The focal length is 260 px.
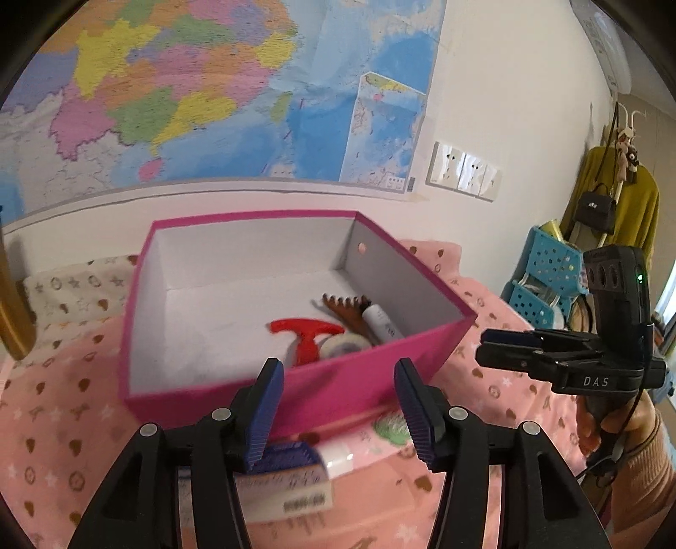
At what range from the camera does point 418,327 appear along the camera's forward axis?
301mm

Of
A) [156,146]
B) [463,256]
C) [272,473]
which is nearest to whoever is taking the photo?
[272,473]

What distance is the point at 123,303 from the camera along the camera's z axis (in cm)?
28.2

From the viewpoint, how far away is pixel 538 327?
0.721 meters

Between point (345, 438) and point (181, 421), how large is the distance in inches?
4.85

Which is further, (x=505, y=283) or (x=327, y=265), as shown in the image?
(x=505, y=283)

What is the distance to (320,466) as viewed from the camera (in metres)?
0.148

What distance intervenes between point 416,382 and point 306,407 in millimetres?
106

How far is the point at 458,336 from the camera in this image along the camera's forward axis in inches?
9.10

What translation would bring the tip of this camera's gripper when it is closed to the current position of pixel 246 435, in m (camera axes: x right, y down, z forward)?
(-0.029, 0.008, -0.061)

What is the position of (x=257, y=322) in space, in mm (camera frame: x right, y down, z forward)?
(-99, 30, 304)

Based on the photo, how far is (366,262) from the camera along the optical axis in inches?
14.93

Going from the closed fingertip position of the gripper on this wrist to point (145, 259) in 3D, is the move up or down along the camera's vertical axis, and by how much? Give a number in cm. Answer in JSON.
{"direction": "up", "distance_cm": 7.2}

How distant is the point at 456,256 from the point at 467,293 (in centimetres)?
10.5

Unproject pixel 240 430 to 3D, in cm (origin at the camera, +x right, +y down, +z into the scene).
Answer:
(-3.1, 4.2, 7.0)

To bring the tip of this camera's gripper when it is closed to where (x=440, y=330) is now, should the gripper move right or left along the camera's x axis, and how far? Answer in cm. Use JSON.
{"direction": "right", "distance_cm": 8.2}

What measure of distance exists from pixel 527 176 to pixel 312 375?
78.3 cm

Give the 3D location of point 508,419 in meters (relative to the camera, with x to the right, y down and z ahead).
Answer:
(0.207, 0.150, 0.244)

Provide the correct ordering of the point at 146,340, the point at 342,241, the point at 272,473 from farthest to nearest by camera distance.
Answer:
the point at 342,241 > the point at 146,340 > the point at 272,473

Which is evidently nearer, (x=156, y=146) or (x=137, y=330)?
(x=137, y=330)

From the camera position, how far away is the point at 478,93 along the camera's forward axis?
345 mm

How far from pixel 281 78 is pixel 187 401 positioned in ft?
1.181

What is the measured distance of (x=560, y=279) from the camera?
2.093ft

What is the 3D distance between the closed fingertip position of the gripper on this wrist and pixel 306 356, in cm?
14.2

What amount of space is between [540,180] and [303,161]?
0.757m

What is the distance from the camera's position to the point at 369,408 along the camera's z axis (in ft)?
0.783

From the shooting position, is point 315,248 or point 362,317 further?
point 315,248
